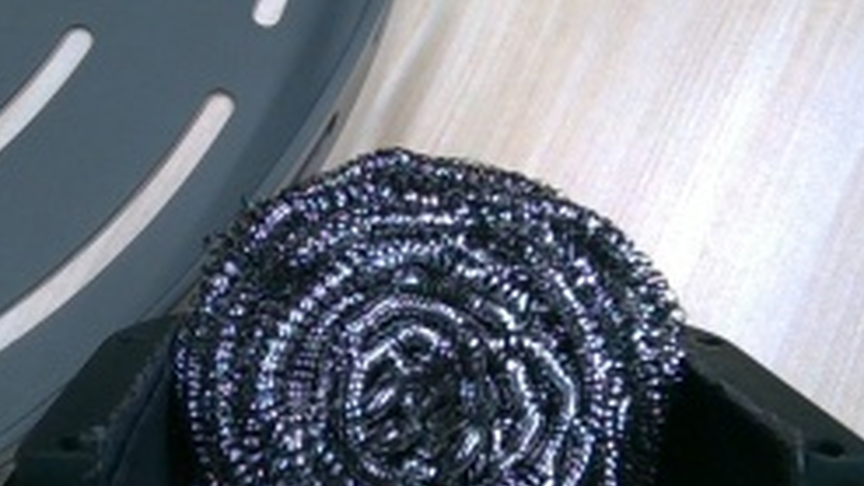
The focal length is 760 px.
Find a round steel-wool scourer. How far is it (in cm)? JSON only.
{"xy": [432, 358], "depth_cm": 8.0}
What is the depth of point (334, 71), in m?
0.191
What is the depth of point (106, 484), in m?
0.067
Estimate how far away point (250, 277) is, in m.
0.083
